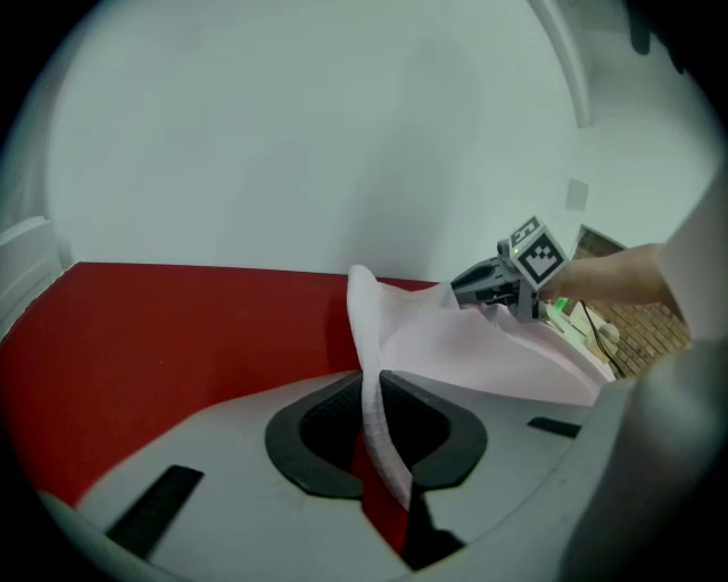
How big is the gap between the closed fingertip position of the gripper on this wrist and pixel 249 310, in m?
0.140

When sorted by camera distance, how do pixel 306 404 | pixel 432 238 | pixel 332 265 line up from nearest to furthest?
pixel 306 404
pixel 332 265
pixel 432 238

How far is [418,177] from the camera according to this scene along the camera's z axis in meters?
0.265

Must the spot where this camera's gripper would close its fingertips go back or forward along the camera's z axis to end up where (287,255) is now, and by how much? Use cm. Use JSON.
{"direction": "forward", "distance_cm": 13.1}

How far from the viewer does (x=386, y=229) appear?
11.53 inches

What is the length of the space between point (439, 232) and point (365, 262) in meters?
0.182

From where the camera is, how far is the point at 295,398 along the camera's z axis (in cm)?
6.5

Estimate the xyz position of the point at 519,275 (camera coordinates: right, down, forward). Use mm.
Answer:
(212, -18, 195)

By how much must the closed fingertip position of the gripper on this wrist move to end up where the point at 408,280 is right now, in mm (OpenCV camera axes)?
(84, -71, 268)

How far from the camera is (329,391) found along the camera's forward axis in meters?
0.074

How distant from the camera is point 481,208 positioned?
1.219 feet

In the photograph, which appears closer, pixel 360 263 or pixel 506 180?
pixel 360 263

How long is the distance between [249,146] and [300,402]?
0.868 ft

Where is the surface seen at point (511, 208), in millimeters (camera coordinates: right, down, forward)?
(463, -258, 430)

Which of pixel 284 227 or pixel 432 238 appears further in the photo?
pixel 432 238

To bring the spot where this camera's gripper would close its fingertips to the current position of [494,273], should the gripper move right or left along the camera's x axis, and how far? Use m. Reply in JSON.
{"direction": "right", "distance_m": 0.197}

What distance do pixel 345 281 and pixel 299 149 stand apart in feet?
0.665

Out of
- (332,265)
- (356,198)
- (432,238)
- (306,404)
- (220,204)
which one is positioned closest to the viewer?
(306,404)

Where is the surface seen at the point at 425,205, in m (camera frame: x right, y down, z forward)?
(0.111, -0.159, 0.301)

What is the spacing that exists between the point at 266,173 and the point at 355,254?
180 millimetres

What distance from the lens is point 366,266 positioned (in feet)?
1.037

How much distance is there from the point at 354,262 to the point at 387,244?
70 mm

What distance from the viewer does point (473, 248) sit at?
43.5 centimetres

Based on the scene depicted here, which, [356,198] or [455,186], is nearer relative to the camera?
[356,198]

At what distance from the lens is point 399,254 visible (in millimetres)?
335

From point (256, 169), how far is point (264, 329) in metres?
0.193

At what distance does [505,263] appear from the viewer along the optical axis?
225 mm
